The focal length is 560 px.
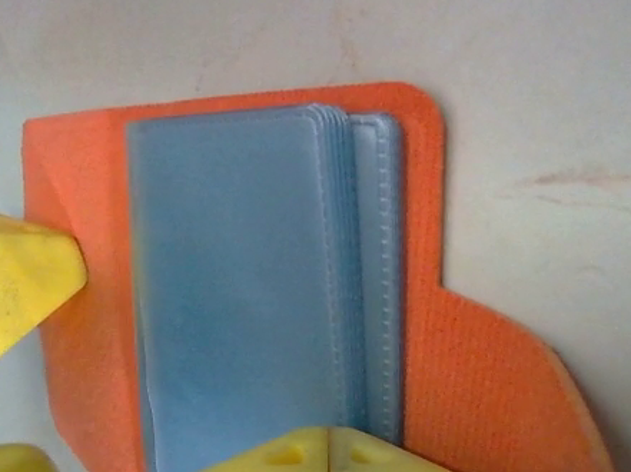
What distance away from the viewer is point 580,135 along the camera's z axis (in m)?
0.068

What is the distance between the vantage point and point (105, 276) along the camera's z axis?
154 millimetres

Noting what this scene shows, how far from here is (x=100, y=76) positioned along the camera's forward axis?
5.74 inches

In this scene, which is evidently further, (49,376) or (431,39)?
(49,376)

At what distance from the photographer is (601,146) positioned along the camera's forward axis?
0.067 meters

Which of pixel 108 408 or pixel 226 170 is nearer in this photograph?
pixel 226 170

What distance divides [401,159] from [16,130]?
154 millimetres

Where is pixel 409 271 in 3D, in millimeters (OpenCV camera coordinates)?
(14, 5, 85)

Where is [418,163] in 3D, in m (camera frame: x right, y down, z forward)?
(0.015, -0.011, 0.083)

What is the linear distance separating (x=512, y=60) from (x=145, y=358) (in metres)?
0.100

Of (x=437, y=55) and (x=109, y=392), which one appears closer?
(x=437, y=55)

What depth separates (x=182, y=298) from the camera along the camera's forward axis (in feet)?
0.378

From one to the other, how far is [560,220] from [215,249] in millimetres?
61

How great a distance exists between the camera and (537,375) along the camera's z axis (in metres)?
0.073

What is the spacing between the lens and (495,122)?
0.076 metres

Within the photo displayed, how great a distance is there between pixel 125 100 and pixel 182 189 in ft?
0.141

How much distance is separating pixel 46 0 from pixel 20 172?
5.7 cm

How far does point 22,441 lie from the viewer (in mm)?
218

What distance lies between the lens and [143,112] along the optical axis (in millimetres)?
132

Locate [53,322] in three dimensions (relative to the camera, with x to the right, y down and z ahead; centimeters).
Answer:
(-8.5, 2.8, 18.1)

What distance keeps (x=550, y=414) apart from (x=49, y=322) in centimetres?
16.2

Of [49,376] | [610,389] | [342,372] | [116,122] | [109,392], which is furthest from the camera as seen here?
[49,376]

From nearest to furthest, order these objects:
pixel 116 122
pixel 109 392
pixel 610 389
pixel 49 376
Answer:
pixel 610 389
pixel 116 122
pixel 109 392
pixel 49 376
